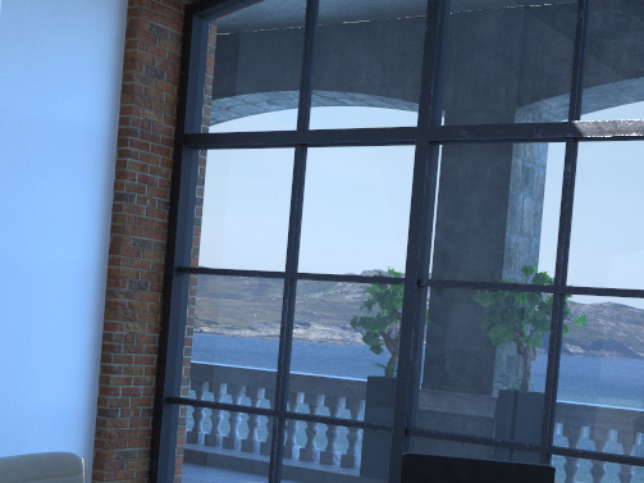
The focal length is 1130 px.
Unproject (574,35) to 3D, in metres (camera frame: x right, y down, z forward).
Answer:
(1.31, -1.07, 6.00)

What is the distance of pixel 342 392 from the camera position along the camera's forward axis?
21.5 ft

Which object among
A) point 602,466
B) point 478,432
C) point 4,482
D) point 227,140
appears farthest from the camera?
point 227,140

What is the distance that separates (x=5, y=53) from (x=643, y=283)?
3.63 m

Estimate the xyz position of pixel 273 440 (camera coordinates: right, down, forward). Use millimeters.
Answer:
(-293, 1188, 6738)

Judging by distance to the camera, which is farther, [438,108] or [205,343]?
[205,343]

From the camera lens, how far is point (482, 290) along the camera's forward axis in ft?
20.1

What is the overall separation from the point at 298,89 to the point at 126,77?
1067 mm

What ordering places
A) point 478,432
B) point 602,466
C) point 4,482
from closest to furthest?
point 4,482, point 602,466, point 478,432

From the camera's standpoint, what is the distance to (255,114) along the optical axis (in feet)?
23.4

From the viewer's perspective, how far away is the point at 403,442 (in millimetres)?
6217

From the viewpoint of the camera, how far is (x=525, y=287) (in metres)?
5.93

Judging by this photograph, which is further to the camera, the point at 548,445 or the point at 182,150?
the point at 182,150

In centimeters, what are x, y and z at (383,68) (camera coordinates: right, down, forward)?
(36, -98, 664)

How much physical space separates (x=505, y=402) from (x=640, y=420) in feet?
2.45

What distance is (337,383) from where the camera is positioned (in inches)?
259

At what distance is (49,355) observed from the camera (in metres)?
6.65

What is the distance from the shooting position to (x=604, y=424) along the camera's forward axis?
5.65 meters

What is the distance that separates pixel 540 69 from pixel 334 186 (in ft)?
4.58

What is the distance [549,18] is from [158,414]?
3387 millimetres

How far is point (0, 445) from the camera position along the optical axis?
636 centimetres

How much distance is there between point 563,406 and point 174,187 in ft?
9.60

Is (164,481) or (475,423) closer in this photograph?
(475,423)
